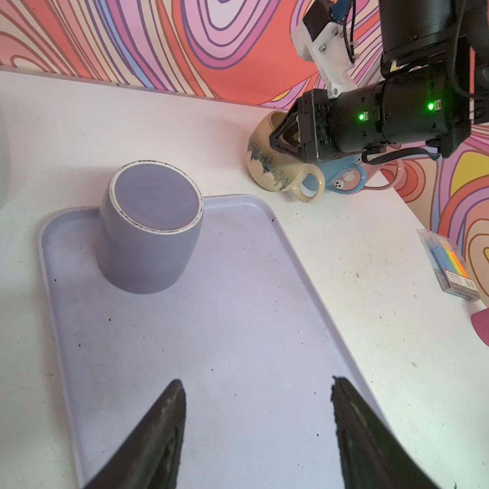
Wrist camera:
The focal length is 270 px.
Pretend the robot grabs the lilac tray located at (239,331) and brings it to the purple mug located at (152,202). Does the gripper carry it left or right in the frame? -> left
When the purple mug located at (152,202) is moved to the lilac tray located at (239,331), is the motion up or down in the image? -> down
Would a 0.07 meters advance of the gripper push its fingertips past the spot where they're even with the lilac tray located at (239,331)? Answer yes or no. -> no
